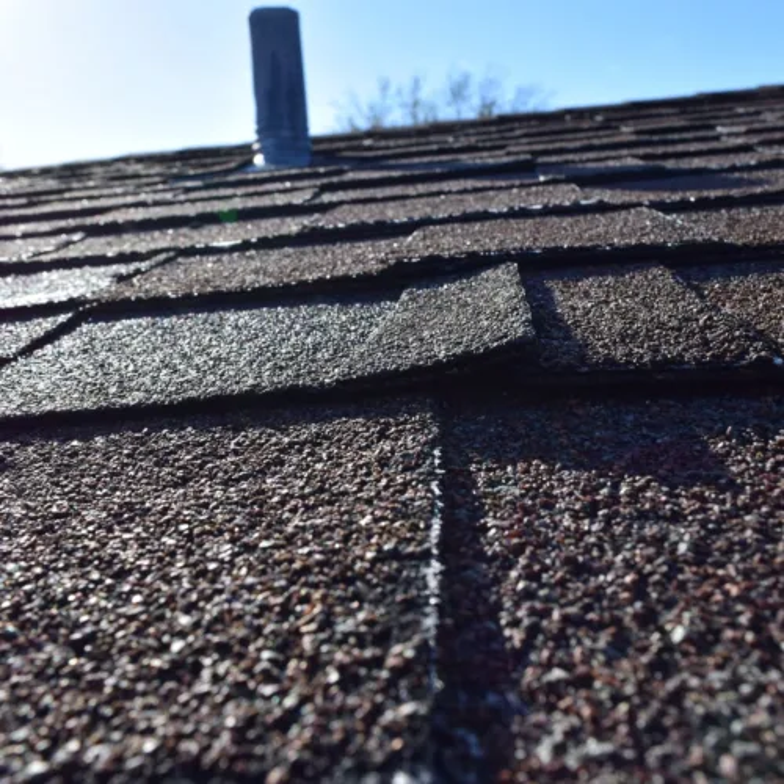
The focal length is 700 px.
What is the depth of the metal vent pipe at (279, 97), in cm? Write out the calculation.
Edges: (276, 6), (283, 168)
True span: about 27.0 cm
Span in pixels = sqrt((283 - 276)^2 + (168 - 6)^2) = 162 px
Depth = focal length * true span / span in pixels = 700 * 27.0 / 162 = 116.7 cm
